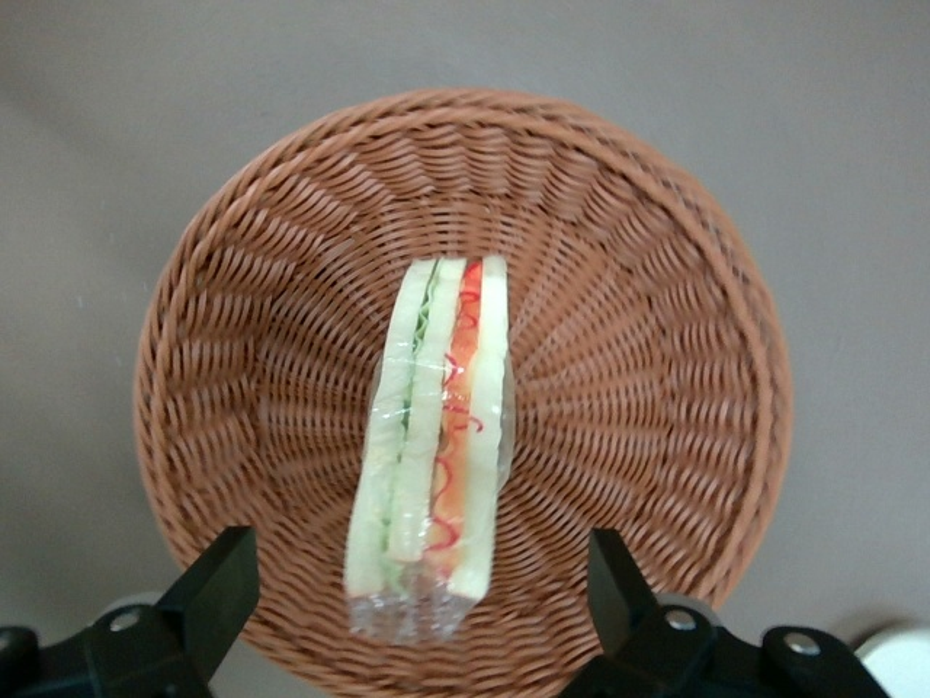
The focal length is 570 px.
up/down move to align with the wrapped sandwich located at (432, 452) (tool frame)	Up by 1.1 cm
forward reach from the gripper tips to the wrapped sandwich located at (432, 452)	4.3 cm
